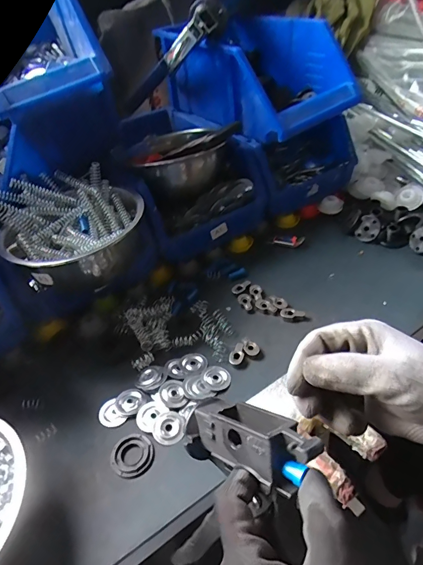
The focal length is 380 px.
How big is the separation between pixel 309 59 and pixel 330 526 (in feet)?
2.18

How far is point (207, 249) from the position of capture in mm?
607

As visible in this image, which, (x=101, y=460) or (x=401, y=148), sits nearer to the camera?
(x=101, y=460)

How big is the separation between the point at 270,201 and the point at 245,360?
277 millimetres

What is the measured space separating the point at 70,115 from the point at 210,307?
34.4 centimetres

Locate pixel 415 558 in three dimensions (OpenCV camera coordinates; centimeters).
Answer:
(28.3, 38.3, 51.8)

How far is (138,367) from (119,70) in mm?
599

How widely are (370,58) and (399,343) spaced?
0.85 meters

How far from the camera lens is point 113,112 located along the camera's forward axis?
599 mm

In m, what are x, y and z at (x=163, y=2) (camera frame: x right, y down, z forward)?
(-0.088, -0.512, 0.689)

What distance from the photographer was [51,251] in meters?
0.48

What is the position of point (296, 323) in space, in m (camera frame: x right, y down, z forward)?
(0.113, 0.055, 0.501)

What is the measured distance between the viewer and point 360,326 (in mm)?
262

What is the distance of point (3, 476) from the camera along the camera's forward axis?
1.153 ft

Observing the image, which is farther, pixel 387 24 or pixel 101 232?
pixel 387 24

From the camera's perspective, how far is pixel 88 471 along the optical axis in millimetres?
392

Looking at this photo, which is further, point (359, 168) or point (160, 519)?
point (359, 168)

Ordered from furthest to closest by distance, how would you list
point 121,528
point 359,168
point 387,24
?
1. point 387,24
2. point 359,168
3. point 121,528

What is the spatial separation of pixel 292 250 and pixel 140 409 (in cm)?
35.5

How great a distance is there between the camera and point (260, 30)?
2.180 feet

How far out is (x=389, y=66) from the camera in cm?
79.9

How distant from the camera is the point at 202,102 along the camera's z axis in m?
0.67

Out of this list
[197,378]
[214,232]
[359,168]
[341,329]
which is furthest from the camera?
[359,168]
